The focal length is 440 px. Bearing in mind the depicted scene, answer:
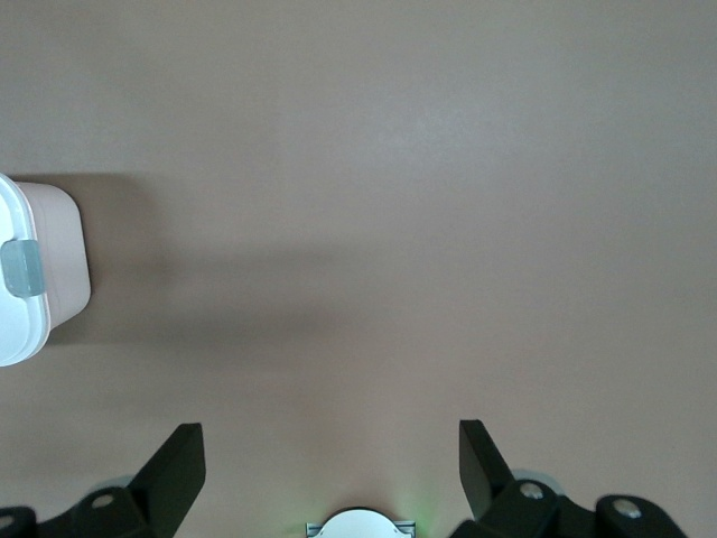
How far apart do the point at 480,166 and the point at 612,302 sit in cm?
29.2

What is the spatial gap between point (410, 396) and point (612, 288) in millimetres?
349

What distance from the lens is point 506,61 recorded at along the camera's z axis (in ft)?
1.930

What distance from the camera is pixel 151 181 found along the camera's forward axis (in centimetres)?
62.2

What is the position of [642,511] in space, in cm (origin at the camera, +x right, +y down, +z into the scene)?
(6.1, 5.2, 9.3)

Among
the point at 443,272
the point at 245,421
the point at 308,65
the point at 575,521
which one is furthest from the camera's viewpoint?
the point at 245,421

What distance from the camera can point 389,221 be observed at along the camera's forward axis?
0.633 metres

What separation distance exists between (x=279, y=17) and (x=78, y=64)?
28.4 cm

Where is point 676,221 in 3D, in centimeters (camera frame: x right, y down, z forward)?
(46.2, -7.3, 63.1)

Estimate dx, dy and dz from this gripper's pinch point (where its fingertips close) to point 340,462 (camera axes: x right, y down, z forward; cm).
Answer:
(-2.4, 25.6, 54.8)

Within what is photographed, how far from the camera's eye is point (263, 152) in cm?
61.4

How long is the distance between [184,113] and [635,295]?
714mm

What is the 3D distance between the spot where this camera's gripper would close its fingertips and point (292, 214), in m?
0.496

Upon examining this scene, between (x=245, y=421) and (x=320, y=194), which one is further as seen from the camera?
(x=245, y=421)

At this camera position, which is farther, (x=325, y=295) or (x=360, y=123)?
(x=325, y=295)

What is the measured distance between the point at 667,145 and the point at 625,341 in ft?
0.967

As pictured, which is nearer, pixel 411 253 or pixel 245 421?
pixel 411 253

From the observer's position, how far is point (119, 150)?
0.613 m

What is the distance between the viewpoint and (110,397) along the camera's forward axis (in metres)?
0.690

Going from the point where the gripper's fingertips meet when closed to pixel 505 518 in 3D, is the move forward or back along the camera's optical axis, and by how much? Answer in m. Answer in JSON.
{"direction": "back", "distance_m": 0.069}

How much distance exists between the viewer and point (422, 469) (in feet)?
2.342

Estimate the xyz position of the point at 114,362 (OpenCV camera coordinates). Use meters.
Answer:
(-0.389, 0.145, 0.679)

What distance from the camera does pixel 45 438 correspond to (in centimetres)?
70.6

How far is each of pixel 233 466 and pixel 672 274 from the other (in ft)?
2.476

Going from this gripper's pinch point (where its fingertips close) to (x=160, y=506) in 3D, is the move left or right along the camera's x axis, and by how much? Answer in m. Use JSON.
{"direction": "left", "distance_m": 0.044}

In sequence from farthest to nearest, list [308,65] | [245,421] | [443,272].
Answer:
[245,421] > [443,272] > [308,65]

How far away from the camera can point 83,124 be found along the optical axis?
0.606m
